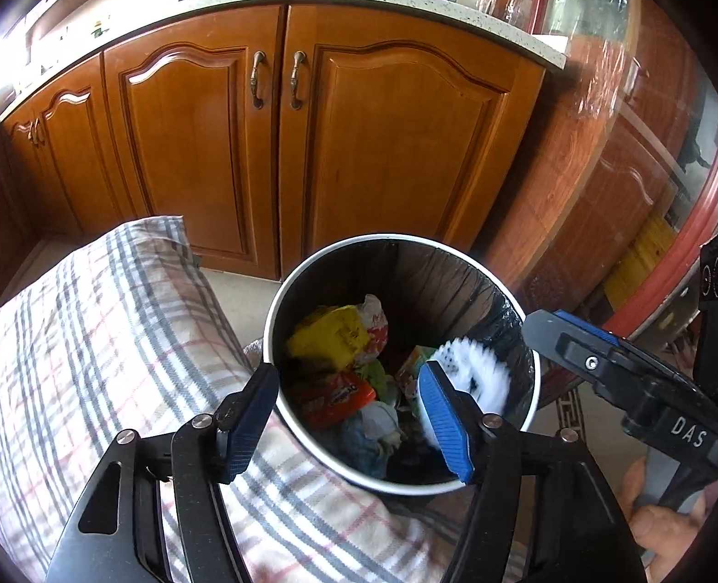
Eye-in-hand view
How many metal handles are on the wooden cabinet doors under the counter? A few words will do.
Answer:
Four handles
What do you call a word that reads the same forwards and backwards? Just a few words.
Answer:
A palindrome
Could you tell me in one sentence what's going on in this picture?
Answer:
A gripper is held over a round bin lined with a black bag and holding colourful wrappers, with a checked cloth beside it and wooden cabinets behind.
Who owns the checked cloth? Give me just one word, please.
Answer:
Unknown
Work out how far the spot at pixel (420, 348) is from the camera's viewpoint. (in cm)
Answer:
28.0 centimetres.
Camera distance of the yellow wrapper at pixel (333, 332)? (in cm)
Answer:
It's 22.1 centimetres away.
